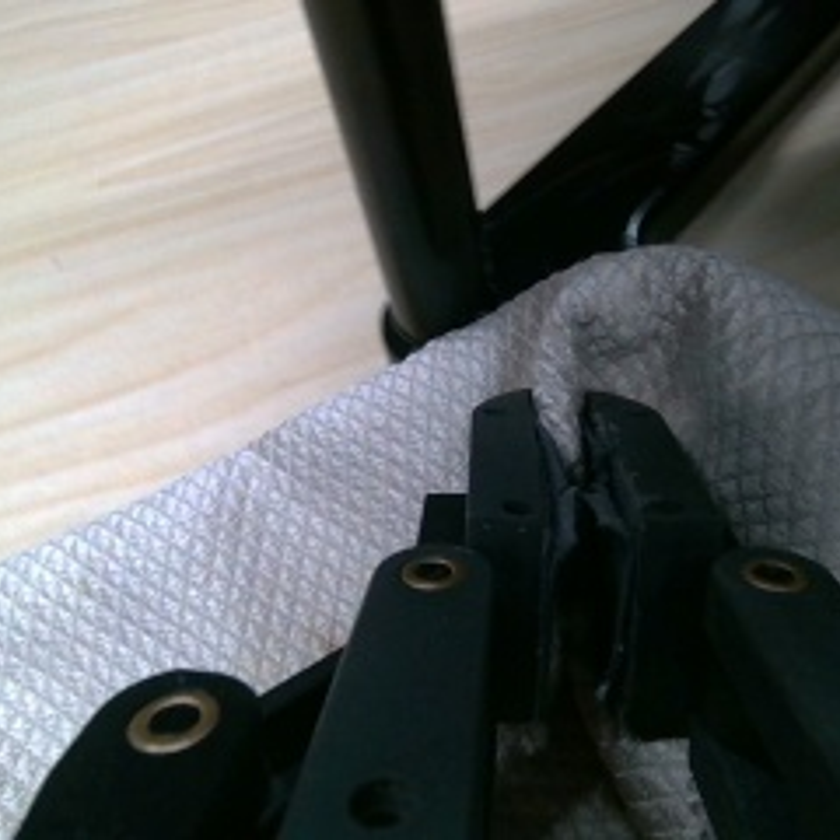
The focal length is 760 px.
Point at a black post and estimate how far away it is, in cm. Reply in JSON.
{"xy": [365, 57], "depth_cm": 8.9}
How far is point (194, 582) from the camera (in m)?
0.100
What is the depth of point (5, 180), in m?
0.189
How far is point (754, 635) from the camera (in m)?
0.063
